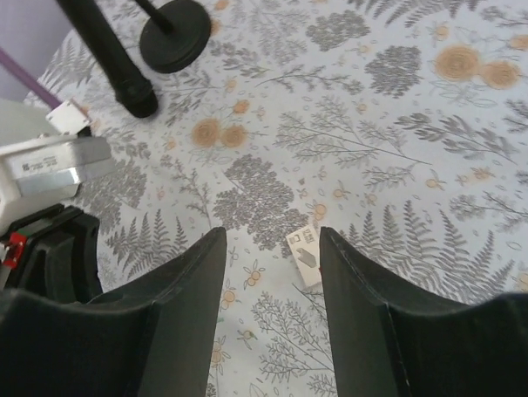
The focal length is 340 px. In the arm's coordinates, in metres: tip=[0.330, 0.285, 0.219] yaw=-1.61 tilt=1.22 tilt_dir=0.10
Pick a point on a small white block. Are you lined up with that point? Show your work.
Small white block: pixel (302, 244)
Going straight down, the gripper lands at: (348, 272)
Gap right in the picture ≈ -0.040 m
Gap up in the picture ≈ 0.026 m
Picture right, in the arm's axes = (cos(yaw), sin(yaw)) = (cos(-1.61), sin(-1.61)) = (-0.039, -0.999)
Picture up, in the arm's axes = (-sin(yaw), cos(yaw)) = (0.999, -0.039)
Move = gap right * picture right + gap up * picture up = -0.040 * (-0.039, -0.999) + 0.026 * (0.999, -0.039) = (0.028, 0.039) m
Goal = tip + move = (0.330, 0.285) + (0.028, 0.039) = (0.358, 0.324) m
Length of the move = sqrt(0.028^2 + 0.039^2) = 0.048 m
Lined up (within 0.02 m)? 0.048 >= 0.02, so no
